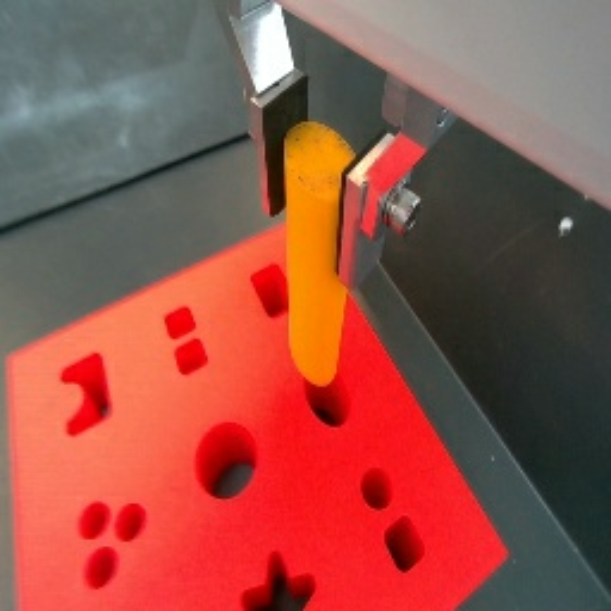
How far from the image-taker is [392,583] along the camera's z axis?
0.189 metres

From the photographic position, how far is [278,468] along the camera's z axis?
217 millimetres

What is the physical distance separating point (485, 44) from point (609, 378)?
0.225 m

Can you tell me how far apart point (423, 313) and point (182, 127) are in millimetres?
310

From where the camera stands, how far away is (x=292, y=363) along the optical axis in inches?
9.87

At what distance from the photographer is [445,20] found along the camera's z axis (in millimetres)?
66

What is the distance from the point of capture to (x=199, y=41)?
1.428 feet

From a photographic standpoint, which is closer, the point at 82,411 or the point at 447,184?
the point at 82,411

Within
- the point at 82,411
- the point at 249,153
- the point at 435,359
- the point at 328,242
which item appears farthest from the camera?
the point at 249,153

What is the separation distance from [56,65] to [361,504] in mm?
441

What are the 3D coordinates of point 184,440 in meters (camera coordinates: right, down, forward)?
(-0.069, 0.061, 0.225)

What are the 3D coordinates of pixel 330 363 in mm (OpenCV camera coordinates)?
(17, 23, 198)

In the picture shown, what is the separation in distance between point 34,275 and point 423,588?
38.0cm

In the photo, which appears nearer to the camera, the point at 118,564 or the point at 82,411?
the point at 118,564

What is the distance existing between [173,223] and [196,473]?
0.231m

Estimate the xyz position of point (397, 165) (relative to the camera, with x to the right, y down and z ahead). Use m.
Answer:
(0.029, -0.031, 0.109)

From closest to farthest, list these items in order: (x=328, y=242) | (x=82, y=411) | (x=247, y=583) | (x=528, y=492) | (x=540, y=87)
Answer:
(x=540, y=87)
(x=328, y=242)
(x=247, y=583)
(x=82, y=411)
(x=528, y=492)

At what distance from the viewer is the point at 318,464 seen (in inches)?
8.60

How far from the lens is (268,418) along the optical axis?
23.2 cm

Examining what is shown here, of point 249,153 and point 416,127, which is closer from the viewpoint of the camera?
point 416,127

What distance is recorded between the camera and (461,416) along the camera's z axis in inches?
11.29

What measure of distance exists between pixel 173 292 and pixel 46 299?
15.0 centimetres

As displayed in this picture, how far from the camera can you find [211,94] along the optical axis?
0.440m
